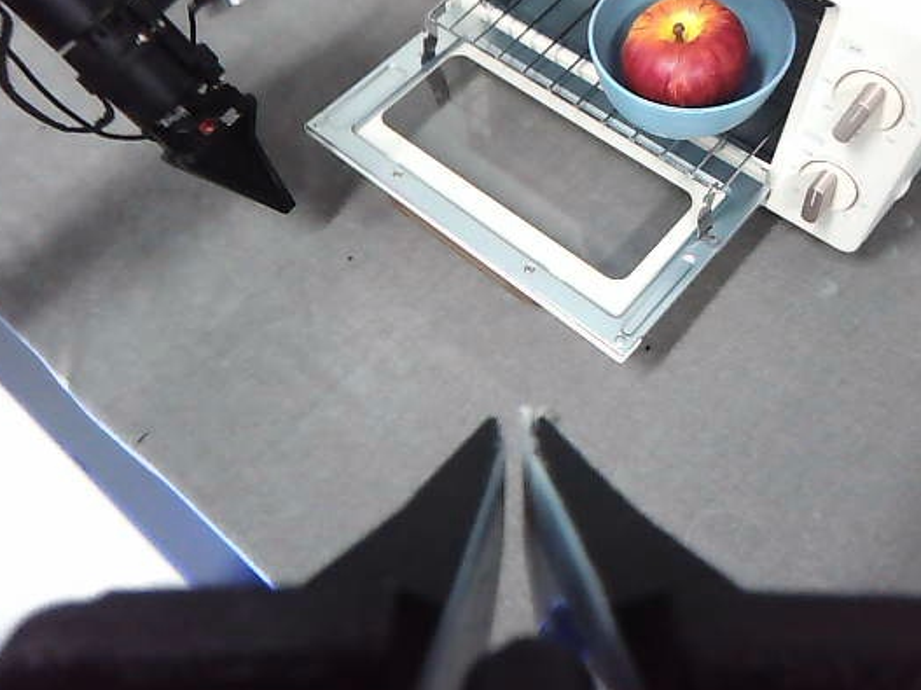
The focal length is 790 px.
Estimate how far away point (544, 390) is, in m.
0.511
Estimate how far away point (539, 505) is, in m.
0.105
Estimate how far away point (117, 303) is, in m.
0.551
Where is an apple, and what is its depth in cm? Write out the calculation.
Pixel: (684, 51)
Opposite edges: (621, 50), (748, 50)
Size in the image = 748 − 621 = 127 px
Physical size ≈ 7.3 cm
Distance from the camera = focal length × physical size / size in the image = 790 × 7.3 / 127 = 45.4 cm
